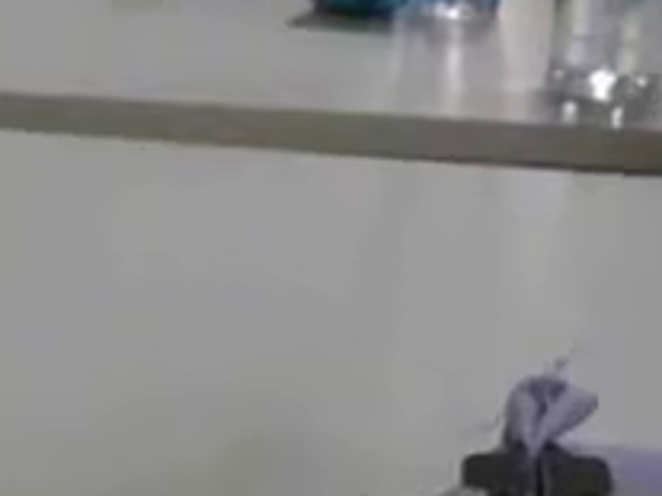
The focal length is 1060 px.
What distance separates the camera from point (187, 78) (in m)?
0.58

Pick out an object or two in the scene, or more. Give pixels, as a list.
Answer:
- fabric (545, 411)

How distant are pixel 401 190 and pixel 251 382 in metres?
0.15

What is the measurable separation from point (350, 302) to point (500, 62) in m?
0.30

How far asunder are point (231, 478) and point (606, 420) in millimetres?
113

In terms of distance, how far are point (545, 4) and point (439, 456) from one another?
52.1 cm

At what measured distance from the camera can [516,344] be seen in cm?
35.5

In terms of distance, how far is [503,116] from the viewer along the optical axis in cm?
54.2

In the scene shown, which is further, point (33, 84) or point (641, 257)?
point (33, 84)

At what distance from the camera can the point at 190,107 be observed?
547 millimetres

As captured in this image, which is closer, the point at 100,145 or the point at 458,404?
the point at 458,404

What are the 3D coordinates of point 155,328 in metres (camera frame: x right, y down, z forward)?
(-0.056, 0.026, 0.359)

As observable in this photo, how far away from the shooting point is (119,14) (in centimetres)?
68.5

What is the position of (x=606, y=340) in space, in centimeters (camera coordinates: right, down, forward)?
(9.5, 3.2, 35.5)

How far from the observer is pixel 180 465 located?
29.8 centimetres

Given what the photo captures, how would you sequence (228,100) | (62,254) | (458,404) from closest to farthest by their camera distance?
(458,404)
(62,254)
(228,100)

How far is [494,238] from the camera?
1.380 feet

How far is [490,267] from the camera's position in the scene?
1.310ft
